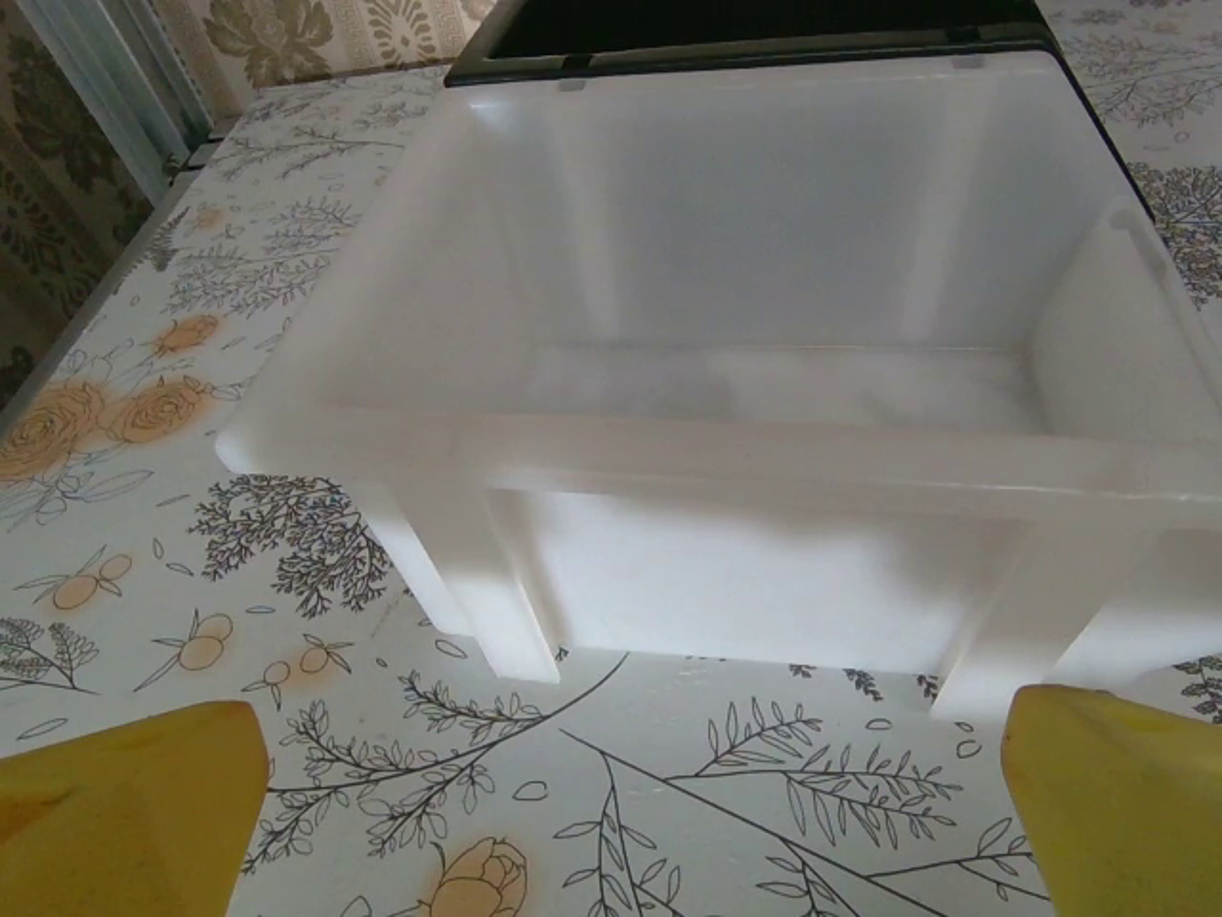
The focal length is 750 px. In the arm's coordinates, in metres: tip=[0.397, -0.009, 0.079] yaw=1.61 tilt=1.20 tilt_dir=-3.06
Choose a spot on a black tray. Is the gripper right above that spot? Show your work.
Black tray: pixel (764, 58)
Going straight down, the gripper lands at: (669, 865)
Error right in the image ≈ 0.036 m
Error up in the image ≈ 0.148 m
Image right, in the arm's axes = (cos(yaw), sin(yaw)) = (cos(1.61), sin(1.61)) = (-0.039, 0.999)
Image up, in the arm's axes = (-sin(yaw), cos(yaw)) = (-0.999, -0.039)
Move = error right × image right + error up × image up = 0.036 × (-0.039, 0.999) + 0.148 × (-0.999, -0.039) = (-0.149, 0.030) m
Target = tip + move = (0.397, -0.009) + (-0.149, 0.030) = (0.248, 0.021) m
Distance to move = √((-0.149)² + 0.030²) = 0.152 m
Lined up (within 0.02 m)? 0.152 ≥ 0.02, so no
